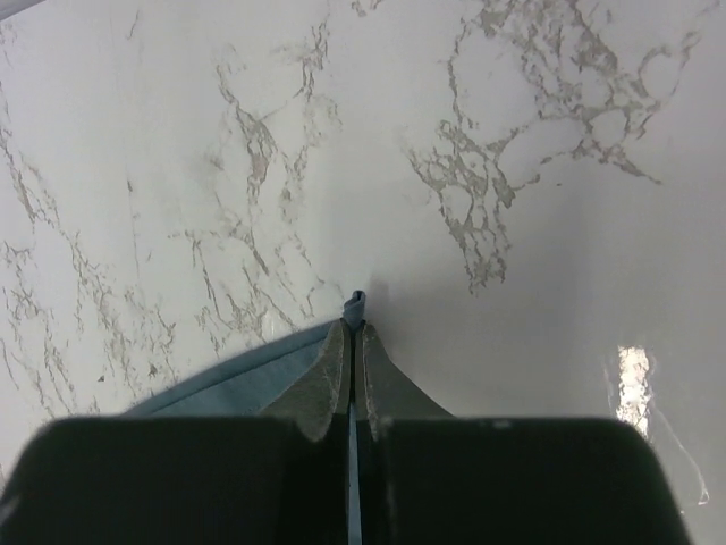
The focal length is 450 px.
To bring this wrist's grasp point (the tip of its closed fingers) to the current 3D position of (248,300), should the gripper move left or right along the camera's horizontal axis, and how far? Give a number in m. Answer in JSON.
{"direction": "left", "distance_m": 0.042}

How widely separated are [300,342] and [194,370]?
0.057 meters

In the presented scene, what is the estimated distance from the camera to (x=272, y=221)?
0.165 metres

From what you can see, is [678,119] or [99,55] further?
[99,55]

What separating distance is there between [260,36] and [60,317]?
17.4 centimetres

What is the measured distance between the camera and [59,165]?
0.703ft

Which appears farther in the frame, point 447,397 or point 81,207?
point 81,207

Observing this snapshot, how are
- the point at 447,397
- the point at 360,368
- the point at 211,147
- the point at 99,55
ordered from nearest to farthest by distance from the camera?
the point at 360,368 < the point at 447,397 < the point at 211,147 < the point at 99,55

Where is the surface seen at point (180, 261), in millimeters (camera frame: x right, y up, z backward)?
(-76, 5, -187)

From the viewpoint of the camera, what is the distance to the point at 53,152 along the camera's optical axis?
0.215m

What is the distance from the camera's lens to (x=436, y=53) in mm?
135

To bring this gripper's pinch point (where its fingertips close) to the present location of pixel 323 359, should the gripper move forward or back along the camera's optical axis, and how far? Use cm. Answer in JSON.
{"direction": "back", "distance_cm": 3.8}

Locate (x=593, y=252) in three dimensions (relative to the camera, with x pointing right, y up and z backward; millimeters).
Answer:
(65, 6, -122)

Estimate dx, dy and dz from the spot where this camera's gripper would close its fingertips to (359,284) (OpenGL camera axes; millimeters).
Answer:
(1, 17, -4)

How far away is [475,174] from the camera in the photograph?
133mm

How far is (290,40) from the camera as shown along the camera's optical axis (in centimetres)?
15.5

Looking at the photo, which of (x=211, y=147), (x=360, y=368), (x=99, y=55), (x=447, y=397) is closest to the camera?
(x=360, y=368)

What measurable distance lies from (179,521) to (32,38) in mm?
269

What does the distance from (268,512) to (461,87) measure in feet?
0.426

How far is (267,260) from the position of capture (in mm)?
168

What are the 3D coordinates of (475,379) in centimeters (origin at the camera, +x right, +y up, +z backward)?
(3.6, -3.3, -14.0)

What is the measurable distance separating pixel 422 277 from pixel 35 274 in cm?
21.1

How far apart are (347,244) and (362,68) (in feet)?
0.190

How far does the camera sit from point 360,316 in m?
0.150

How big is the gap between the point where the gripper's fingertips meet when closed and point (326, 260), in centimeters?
2.9

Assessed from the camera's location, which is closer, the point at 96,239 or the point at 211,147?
the point at 211,147

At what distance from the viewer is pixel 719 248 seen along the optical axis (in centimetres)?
11.0
